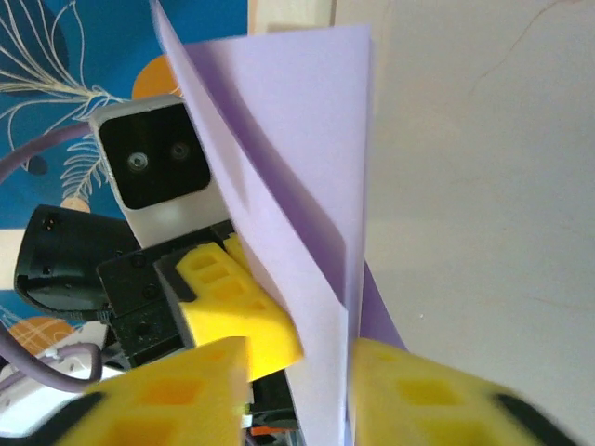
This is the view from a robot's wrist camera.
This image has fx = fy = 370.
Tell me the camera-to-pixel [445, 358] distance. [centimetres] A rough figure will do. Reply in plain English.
Maybe 30 cm.
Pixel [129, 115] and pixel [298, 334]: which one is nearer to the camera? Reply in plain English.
Pixel [298, 334] is closer.
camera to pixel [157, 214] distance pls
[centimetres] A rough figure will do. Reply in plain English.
The camera is 17 cm from pixel [157, 214].
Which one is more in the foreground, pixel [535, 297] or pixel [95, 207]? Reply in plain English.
Pixel [535, 297] is nearer.
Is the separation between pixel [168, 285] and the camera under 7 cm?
no
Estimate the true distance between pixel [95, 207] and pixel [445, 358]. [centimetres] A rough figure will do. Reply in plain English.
Straight line: 62 cm.
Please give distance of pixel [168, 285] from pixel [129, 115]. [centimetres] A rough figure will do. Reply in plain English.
About 7 cm apart.
